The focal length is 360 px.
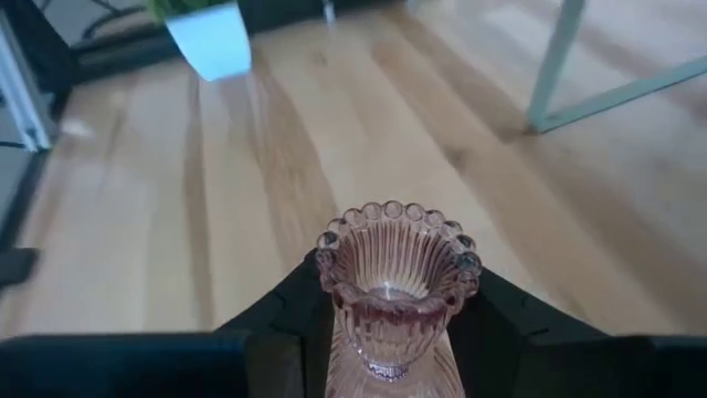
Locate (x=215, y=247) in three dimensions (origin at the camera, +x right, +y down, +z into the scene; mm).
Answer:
(-91, 30, 237)

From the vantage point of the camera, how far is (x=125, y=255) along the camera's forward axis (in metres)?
0.242

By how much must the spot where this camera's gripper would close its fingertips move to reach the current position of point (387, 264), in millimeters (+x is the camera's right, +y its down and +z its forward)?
(-1, -1, -6)

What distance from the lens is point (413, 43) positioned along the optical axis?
14.31 inches

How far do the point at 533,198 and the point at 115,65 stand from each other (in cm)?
44.8

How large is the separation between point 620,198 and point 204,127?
1.050 feet

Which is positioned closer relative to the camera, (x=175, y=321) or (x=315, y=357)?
(x=315, y=357)

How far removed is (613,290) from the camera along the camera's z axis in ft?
0.613

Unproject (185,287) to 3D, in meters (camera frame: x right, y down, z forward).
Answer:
(-0.104, 0.053, 0.221)

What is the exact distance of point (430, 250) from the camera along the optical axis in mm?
96

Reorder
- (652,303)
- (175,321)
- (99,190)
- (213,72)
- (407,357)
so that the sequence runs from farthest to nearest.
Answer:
(213,72) → (99,190) → (175,321) → (652,303) → (407,357)

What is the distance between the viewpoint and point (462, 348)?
85 millimetres

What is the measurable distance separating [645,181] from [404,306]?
23.2 centimetres

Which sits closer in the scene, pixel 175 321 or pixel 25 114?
pixel 175 321

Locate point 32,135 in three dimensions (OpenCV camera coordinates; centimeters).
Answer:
(-30.0, -6.2, 33.5)

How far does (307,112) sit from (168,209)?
0.451ft

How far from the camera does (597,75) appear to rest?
29.5 centimetres

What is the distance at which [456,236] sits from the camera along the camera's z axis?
0.303 ft

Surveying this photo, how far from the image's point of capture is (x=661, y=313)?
0.581ft

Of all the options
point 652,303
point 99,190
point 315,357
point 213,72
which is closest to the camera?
point 315,357

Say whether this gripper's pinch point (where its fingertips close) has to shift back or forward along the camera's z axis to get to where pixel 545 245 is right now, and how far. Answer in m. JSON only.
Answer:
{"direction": "forward", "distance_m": 0.098}

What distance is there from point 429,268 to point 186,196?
0.229 m

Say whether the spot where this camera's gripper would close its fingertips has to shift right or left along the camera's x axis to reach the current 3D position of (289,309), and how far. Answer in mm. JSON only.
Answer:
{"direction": "left", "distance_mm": 22}

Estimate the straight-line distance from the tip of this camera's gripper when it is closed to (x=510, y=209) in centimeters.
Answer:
14.7

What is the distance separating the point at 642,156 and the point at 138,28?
0.518 metres

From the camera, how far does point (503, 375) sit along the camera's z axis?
6.6cm
